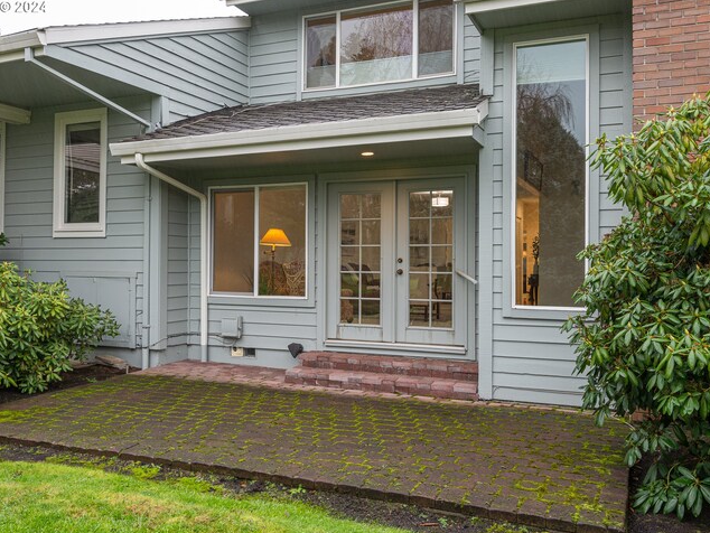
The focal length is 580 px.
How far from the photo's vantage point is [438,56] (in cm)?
730

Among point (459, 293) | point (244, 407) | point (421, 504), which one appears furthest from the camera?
point (459, 293)

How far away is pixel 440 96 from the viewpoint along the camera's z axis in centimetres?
643

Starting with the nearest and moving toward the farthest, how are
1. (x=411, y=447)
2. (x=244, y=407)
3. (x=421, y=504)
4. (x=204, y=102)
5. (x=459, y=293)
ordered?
1. (x=421, y=504)
2. (x=411, y=447)
3. (x=244, y=407)
4. (x=459, y=293)
5. (x=204, y=102)

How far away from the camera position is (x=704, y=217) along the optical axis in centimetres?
310

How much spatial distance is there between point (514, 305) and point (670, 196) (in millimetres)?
2416

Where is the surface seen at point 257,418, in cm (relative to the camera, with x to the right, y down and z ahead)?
(-84, 130, 497)

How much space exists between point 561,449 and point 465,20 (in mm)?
5164

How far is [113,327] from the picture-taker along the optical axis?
7057 mm

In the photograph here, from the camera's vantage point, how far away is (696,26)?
471 cm

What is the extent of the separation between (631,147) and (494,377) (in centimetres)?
278

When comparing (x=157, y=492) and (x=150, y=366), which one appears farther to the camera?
(x=150, y=366)

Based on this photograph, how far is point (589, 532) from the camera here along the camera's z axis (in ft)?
9.60

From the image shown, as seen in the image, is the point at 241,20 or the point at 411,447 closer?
the point at 411,447

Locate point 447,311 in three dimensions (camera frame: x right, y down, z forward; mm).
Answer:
(1041, 511, 6545)

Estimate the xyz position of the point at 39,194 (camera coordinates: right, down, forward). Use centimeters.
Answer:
(-431, -99, 797)

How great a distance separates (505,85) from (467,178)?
1.16 metres

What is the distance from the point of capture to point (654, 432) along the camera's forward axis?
335 centimetres

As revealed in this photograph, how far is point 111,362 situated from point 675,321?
6450 millimetres

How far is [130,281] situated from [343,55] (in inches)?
161

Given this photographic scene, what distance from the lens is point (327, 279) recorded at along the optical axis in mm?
7114

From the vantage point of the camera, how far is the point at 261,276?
24.6ft

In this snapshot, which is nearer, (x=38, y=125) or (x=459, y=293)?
(x=459, y=293)
